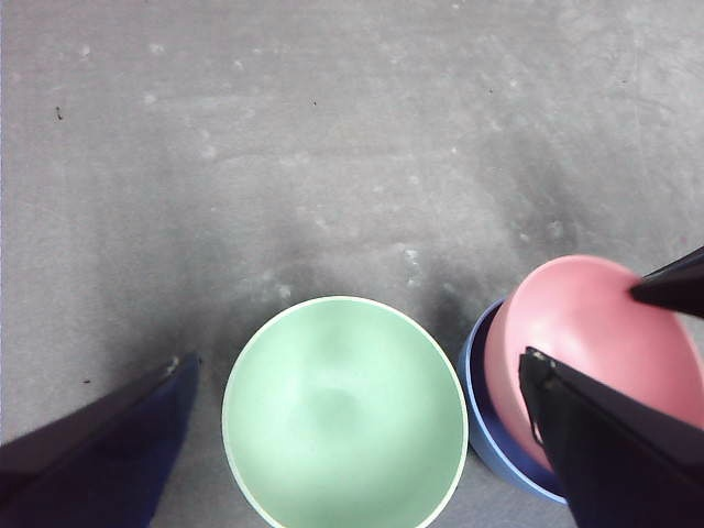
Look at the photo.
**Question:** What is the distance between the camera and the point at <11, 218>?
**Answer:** 15.3 inches

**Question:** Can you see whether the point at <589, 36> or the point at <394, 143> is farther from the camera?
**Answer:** the point at <589, 36>

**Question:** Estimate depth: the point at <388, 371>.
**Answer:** 14.4 inches

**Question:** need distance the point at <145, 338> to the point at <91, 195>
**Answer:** 5.4 inches

